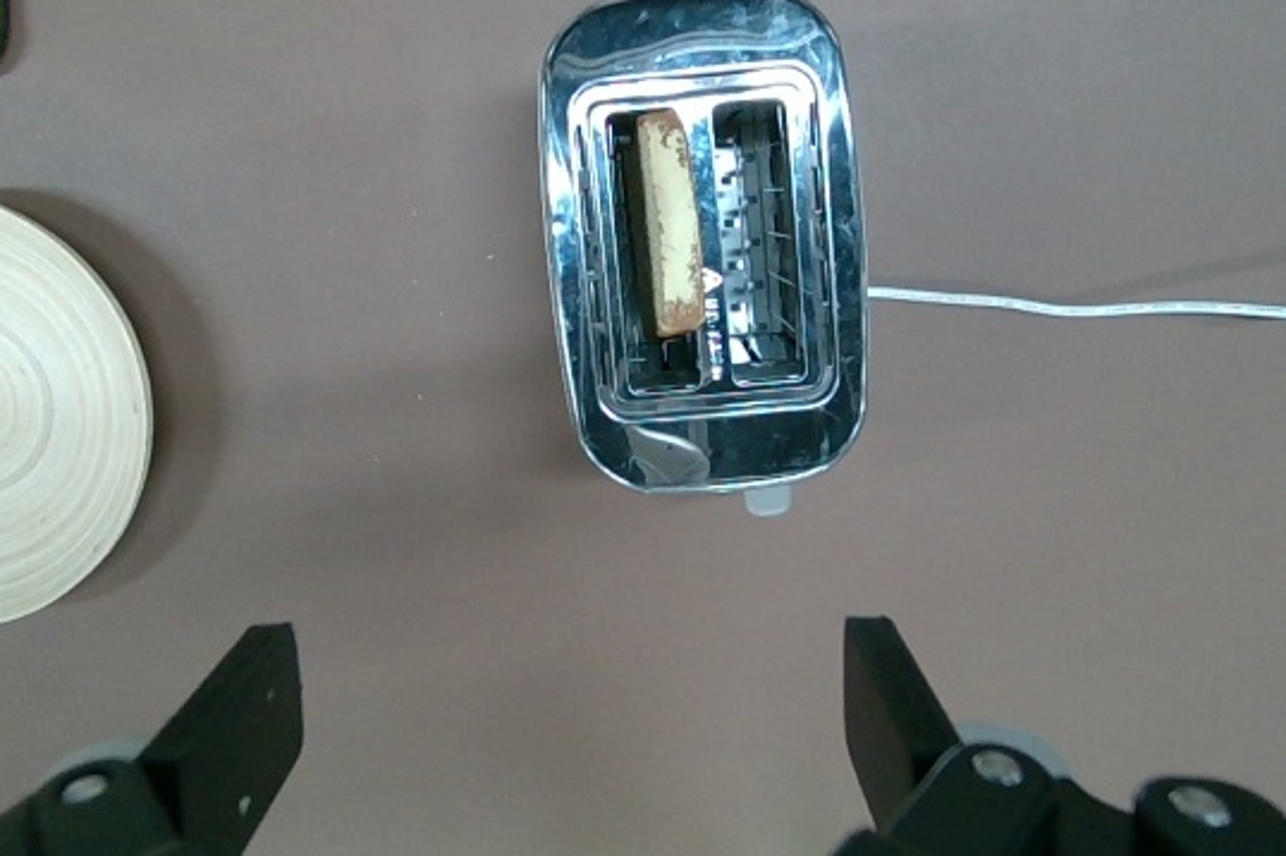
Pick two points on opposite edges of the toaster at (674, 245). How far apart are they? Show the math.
Physical span ≈ 15.5 cm
Opposite edges: (549, 259), (863, 226)
Apparent span = sqrt((863 - 549)^2 + (259 - 226)^2) = 316 px
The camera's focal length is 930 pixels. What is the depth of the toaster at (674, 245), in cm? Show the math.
Depth = focal length * physical span / apparent span = 930 * 15.5 / 316 = 45.6 cm
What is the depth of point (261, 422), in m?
0.658
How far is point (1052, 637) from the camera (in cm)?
65.8
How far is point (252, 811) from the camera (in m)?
0.130
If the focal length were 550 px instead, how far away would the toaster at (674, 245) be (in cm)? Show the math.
Depth = focal length * physical span / apparent span = 550 * 15.5 / 316 = 27.0 cm
